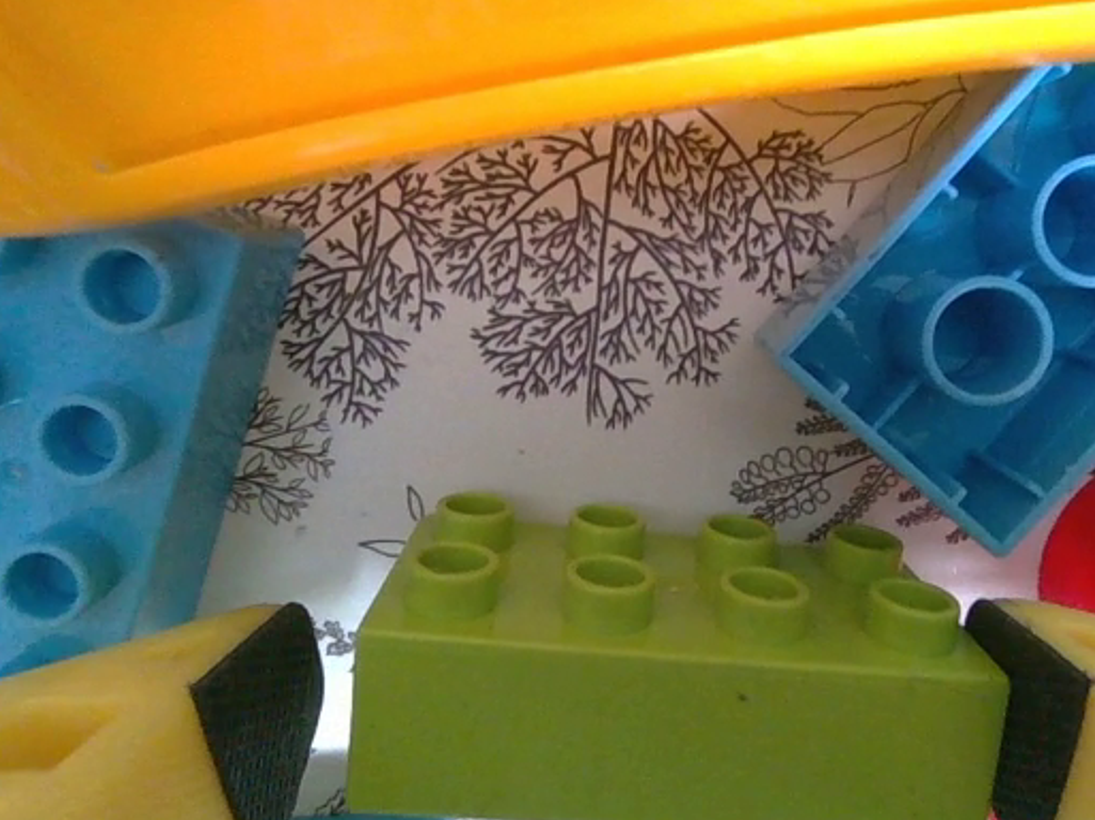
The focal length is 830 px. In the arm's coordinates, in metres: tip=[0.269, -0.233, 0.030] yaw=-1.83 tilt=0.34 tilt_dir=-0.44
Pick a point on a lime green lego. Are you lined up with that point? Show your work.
Lime green lego: pixel (600, 671)
Spot straight below the gripper: (640, 640)
Offset right in the image: about -0.004 m
Offset up in the image: about 0.005 m (as if seen from straight overhead; perspective puts the point's pixel below the landing spot)
Image right, in the arm's axes = (cos(yaw), sin(yaw)) = (cos(-1.83), sin(-1.83)) = (-0.256, -0.967)
Image up, in the arm's axes = (-sin(yaw), cos(yaw)) = (0.967, -0.256)
Move = offset right * image right + offset up * image up = -0.004 * (-0.256, -0.967) + 0.005 * (0.967, -0.256) = (0.006, 0.003) m
Target = tip + move = (0.269, -0.233) + (0.006, 0.003) = (0.275, -0.230) m
Length of the move = sqrt(0.006^2 + 0.003^2) = 0.007 m
Lined up (within 0.02 m)? 0.007 < 0.02, so yes
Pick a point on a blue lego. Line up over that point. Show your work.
Blue lego: pixel (101, 357)
Spot straight below the gripper: (640, 640)
Offset right in the image: about -0.056 m
Offset up in the image: about 0.034 m
Image right, in the arm's axes = (cos(yaw), sin(yaw)) = (cos(-1.83), sin(-1.83)) = (-0.256, -0.967)
Image up, in the arm's axes = (-sin(yaw), cos(yaw)) = (0.967, -0.256)
Move = offset right * image right + offset up * image up = -0.056 * (-0.256, -0.967) + 0.034 * (0.967, -0.256) = (0.047, 0.045) m
Target = tip + move = (0.269, -0.233) + (0.047, 0.045) = (0.316, -0.188) m
Length of the move = sqrt(0.047^2 + 0.045^2) = 0.065 m
Lined up to begin with (within 0.02 m)? 0.065 >= 0.02, so no
